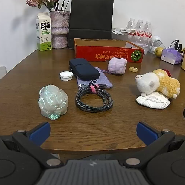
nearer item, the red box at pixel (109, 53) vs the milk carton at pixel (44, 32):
red box
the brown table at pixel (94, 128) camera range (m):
0.254
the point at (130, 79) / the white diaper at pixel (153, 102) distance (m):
0.159
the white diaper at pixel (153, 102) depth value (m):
0.314
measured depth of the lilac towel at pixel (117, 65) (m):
0.448
